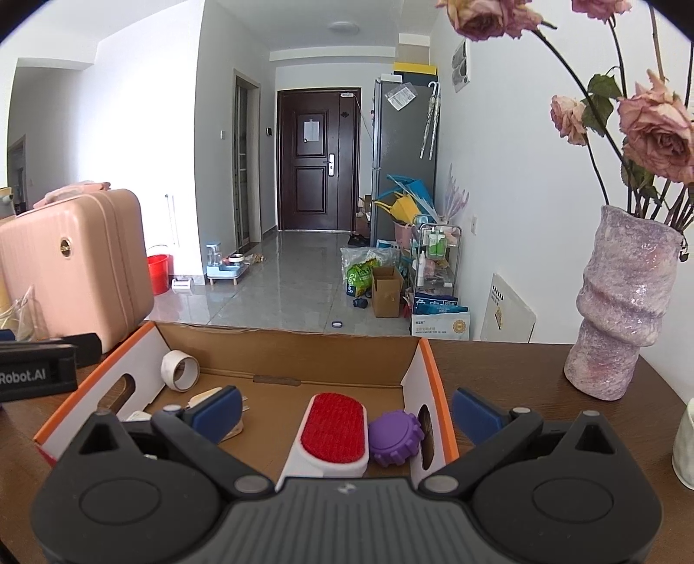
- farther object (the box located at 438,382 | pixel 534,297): pixel 534,297
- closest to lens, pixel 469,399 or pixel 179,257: pixel 469,399
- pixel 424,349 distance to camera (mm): 320
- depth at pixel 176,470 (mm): 55
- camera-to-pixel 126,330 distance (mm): 406
